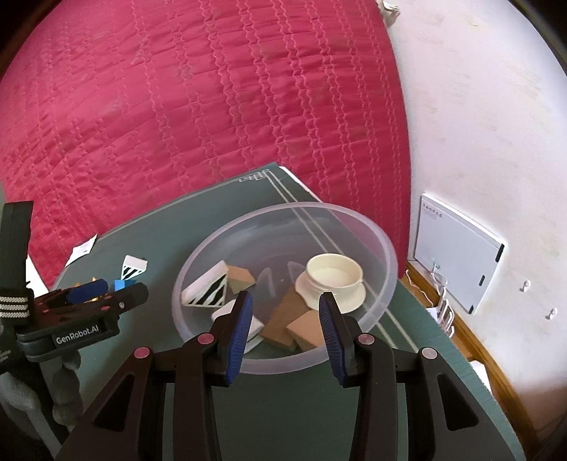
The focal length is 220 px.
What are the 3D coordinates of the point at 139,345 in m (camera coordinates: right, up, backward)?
(-0.167, -0.121, -0.191)

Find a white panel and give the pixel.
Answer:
(457, 255)

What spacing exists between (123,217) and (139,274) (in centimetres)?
38.6

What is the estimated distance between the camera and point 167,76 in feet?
1.332

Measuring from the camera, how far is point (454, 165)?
0.517 meters

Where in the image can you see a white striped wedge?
(207, 289)

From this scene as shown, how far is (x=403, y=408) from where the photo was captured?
0.337 feet

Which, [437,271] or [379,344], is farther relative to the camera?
[437,271]

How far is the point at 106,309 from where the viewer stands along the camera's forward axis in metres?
0.102

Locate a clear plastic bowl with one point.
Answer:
(284,213)

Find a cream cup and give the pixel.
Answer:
(333, 280)

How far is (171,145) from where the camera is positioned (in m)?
0.512

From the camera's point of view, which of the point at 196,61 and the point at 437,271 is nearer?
the point at 196,61

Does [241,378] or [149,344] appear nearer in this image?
[241,378]

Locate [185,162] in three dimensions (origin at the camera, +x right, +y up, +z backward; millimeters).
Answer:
(-277, 220, -547)

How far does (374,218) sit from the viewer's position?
30.50 inches

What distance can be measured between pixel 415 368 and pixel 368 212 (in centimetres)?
75.2

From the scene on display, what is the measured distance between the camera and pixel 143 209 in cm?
56.8

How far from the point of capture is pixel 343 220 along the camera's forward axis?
265 mm

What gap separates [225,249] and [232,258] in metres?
0.016

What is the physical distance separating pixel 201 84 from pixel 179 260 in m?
0.469
